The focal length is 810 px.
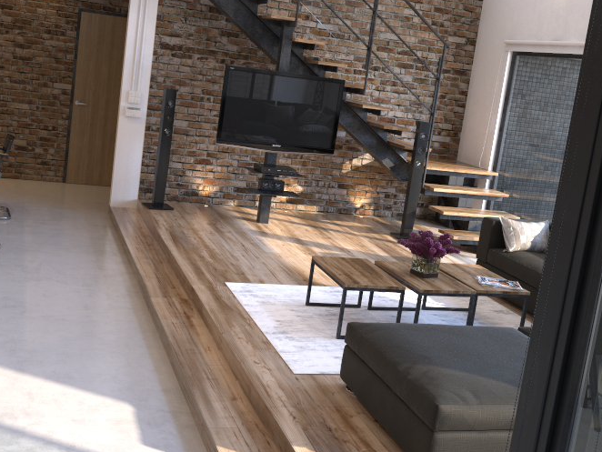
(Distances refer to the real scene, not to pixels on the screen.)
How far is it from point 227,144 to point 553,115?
10.5 feet

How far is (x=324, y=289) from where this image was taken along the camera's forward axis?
5.97 m

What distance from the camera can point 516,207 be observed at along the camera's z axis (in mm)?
8472

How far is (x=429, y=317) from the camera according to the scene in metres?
5.64

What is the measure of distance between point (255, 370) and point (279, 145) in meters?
3.85

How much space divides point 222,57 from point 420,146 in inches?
89.0

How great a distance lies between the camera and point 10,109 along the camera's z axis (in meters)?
9.48

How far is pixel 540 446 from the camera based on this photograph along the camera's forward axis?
2069 millimetres

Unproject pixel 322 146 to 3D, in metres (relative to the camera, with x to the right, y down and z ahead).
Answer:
(0.21, -0.78, 7.94)

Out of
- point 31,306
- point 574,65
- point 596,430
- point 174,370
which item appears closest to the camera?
point 596,430

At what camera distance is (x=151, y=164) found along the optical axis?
8.39m

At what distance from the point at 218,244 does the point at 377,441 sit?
11.6 ft

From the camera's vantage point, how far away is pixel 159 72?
26.9 feet

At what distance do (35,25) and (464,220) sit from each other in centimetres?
543

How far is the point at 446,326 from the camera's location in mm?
4254

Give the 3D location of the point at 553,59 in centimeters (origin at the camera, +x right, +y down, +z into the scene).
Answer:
(250, -165, 800)

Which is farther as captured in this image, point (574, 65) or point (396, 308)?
point (574, 65)

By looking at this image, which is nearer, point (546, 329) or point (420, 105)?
point (546, 329)

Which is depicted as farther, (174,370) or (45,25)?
(45,25)

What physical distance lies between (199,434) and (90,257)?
10.3ft

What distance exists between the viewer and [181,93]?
8325 mm

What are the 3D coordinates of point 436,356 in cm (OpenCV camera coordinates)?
(62, 59, 374)

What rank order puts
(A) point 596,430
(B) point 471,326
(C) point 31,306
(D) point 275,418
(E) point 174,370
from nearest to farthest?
(A) point 596,430
(D) point 275,418
(B) point 471,326
(E) point 174,370
(C) point 31,306
